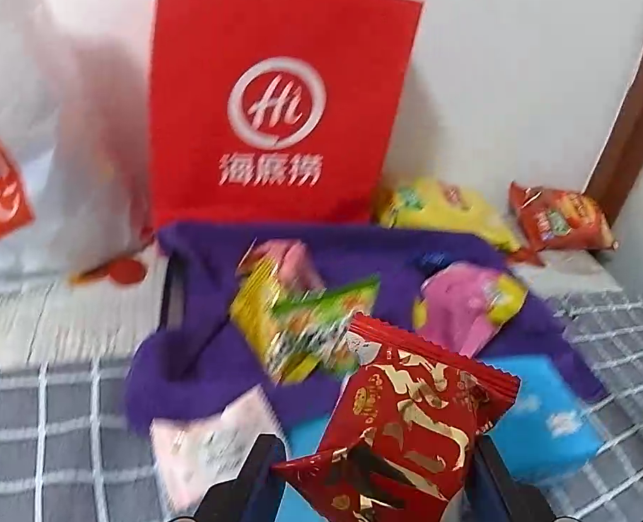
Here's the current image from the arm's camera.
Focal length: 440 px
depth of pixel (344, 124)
Looks like 399 mm.
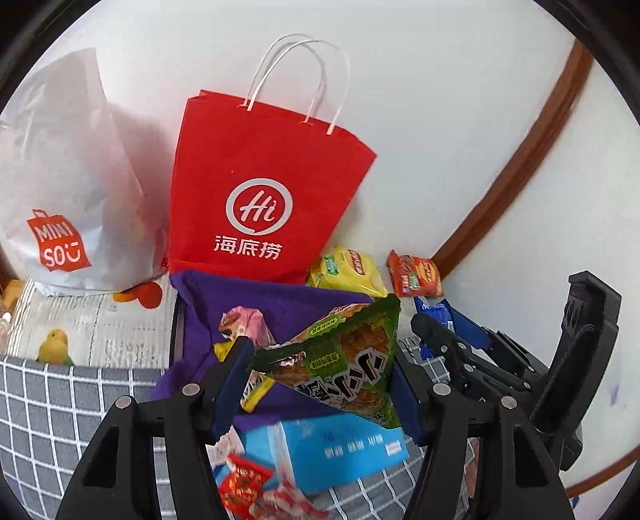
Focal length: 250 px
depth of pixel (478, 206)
Looks like 554 mm.
